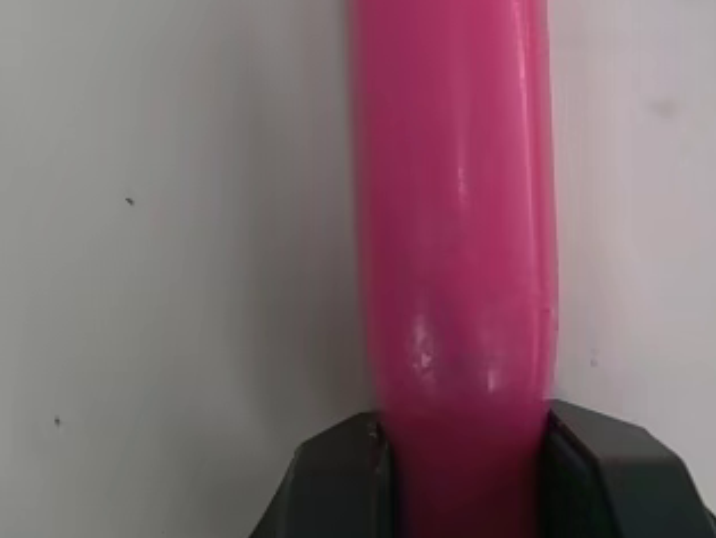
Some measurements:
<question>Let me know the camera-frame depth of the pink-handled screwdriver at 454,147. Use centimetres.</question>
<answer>It's 8.7 cm away.</answer>
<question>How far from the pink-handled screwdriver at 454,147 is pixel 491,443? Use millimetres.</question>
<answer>About 29 mm apart.</answer>
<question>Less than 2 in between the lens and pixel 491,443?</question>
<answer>no</answer>
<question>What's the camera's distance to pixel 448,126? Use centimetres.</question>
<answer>It's 8.7 cm away.</answer>
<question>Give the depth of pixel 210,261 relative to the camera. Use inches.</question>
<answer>4.3 in, roughly.</answer>
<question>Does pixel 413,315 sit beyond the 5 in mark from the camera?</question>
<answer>no</answer>
